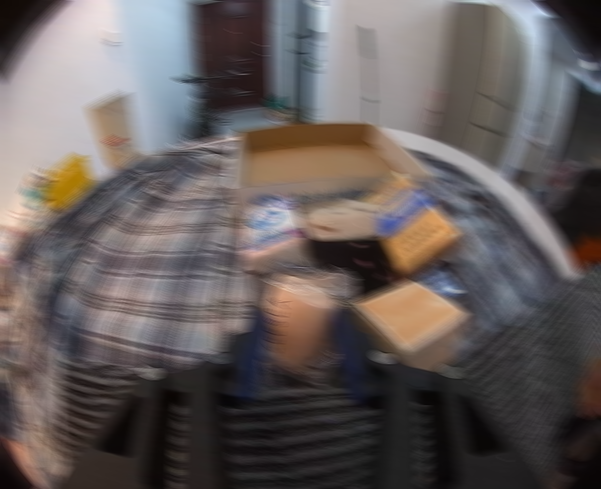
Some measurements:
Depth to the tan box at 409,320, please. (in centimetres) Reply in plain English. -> The distance from the camera to the tan box at 409,320 is 11.0cm.
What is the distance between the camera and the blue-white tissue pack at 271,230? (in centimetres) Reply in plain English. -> The camera depth at the blue-white tissue pack at 271,230 is 18.9cm.
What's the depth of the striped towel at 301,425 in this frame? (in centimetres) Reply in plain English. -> Relative to the camera, the striped towel at 301,425 sits at a depth of 8.8cm.
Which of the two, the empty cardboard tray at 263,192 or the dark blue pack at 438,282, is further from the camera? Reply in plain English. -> Comparing the dark blue pack at 438,282 and the empty cardboard tray at 263,192, the more distant object is the empty cardboard tray.
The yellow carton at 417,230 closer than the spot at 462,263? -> Yes.
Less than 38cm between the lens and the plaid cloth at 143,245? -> Yes.
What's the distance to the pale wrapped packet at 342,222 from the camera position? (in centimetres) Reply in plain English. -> The camera sees the pale wrapped packet at 342,222 at a depth of 16.3cm.
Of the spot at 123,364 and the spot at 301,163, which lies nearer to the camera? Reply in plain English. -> In the comparison between the spot at 123,364 and the spot at 301,163, the closer to the camera is the spot at 123,364.
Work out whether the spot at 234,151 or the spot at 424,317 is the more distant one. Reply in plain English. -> Between the spot at 234,151 and the spot at 424,317, the more distant from the lens is the spot at 234,151.
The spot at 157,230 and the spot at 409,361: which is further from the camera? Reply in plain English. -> Of the spot at 157,230 and the spot at 409,361, the more remote from the camera is the spot at 157,230.
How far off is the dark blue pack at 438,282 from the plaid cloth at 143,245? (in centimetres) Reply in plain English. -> The distance of the plaid cloth at 143,245 from the dark blue pack at 438,282 is about 29.5cm.
